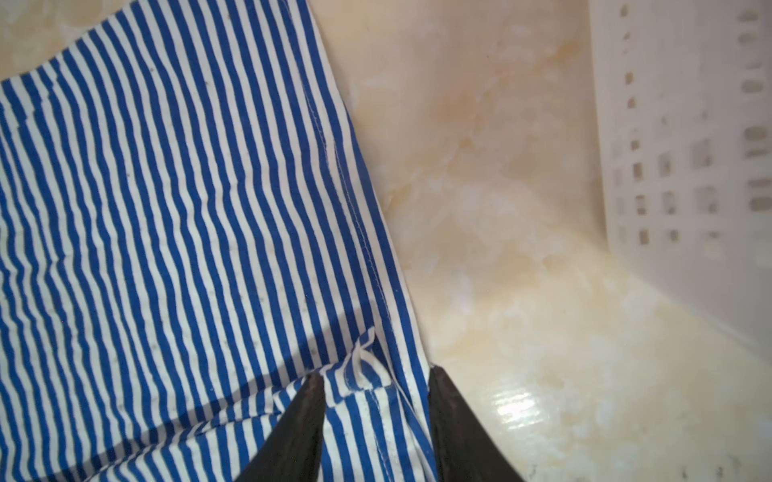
How much more forward travel do the fingers need to be level with the striped cloth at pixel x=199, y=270?
approximately 6 centimeters
left shift needed to align gripper with the striped cloth?
yes
